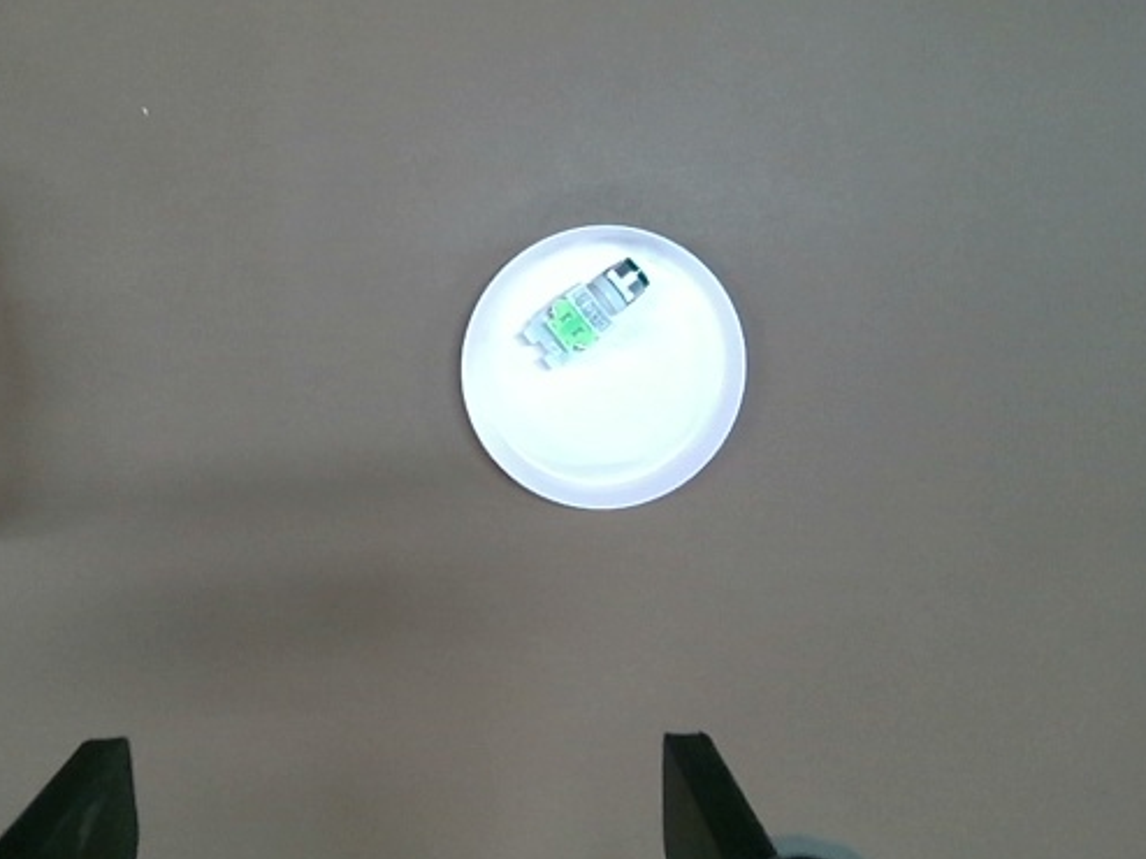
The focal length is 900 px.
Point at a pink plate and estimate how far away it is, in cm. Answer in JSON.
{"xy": [639, 449], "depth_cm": 60.2}
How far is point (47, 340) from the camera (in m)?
0.61
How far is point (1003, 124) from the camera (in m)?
0.57
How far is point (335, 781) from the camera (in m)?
0.64
